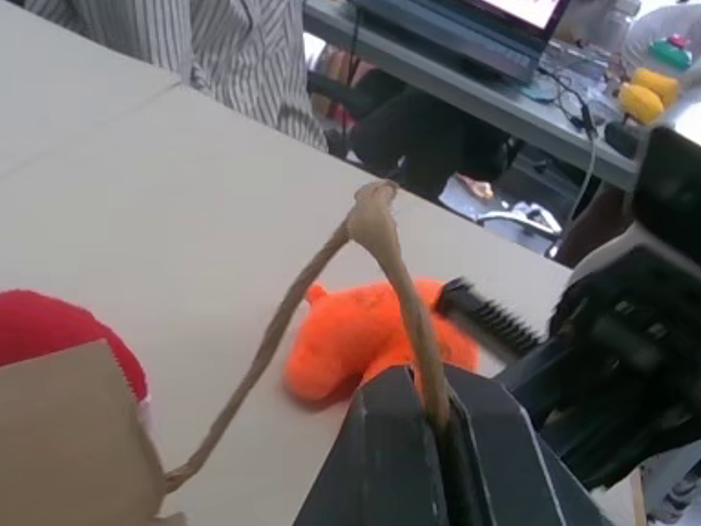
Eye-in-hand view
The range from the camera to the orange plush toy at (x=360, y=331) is 15.1 inches.
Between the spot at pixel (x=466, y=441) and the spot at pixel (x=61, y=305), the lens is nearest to the spot at pixel (x=466, y=441).
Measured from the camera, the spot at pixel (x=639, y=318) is 7.7 inches away.
